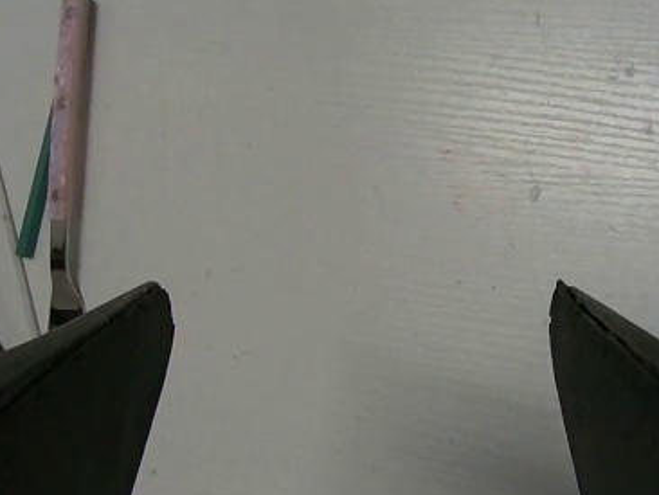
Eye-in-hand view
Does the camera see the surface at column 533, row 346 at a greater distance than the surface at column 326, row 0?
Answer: No
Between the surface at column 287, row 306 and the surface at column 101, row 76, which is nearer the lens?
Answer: The surface at column 287, row 306
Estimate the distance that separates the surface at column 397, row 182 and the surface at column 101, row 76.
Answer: ~6.8 inches
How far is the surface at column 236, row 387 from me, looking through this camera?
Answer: ~12.6 inches
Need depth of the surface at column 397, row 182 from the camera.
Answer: ~11.3 inches
